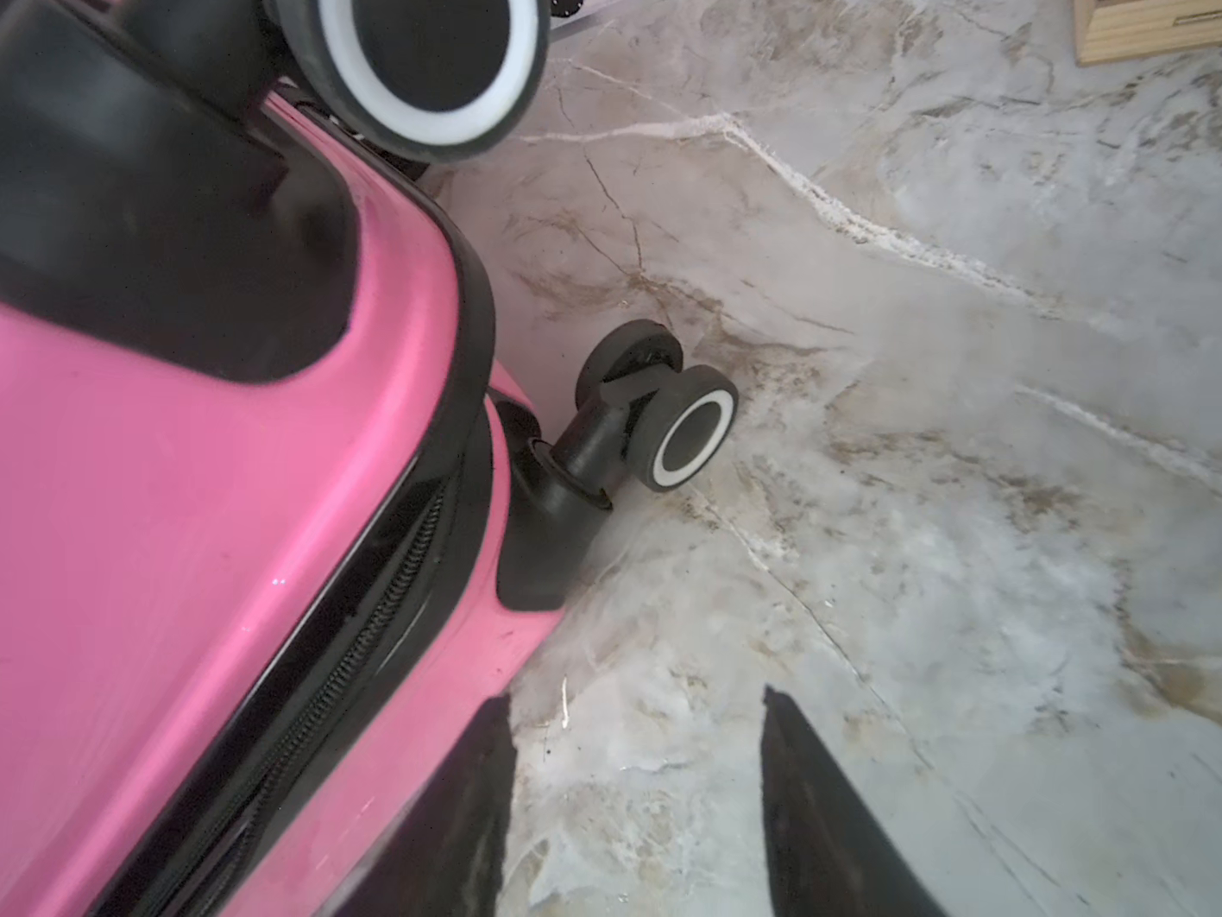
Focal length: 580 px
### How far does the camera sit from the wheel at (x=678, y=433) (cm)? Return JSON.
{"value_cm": 23.1}

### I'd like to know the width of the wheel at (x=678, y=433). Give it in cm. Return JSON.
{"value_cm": 5.1}

